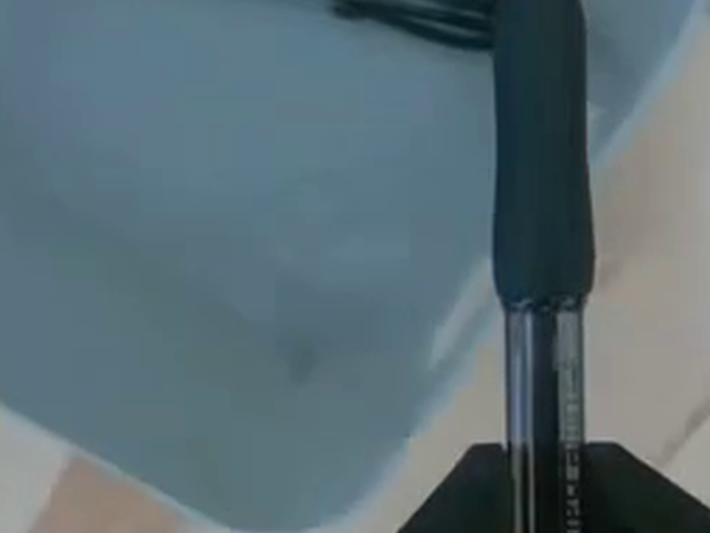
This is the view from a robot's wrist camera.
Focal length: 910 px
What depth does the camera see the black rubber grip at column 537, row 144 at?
9.9 cm
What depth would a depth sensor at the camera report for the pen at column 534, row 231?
9.8 cm
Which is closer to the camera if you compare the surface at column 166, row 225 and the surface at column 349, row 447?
the surface at column 349, row 447
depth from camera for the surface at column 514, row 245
9.9 cm
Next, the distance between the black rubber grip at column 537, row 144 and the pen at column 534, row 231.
1.0 cm
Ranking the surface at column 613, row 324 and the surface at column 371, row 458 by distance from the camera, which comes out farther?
the surface at column 613, row 324
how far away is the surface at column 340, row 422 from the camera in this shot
20.0 cm
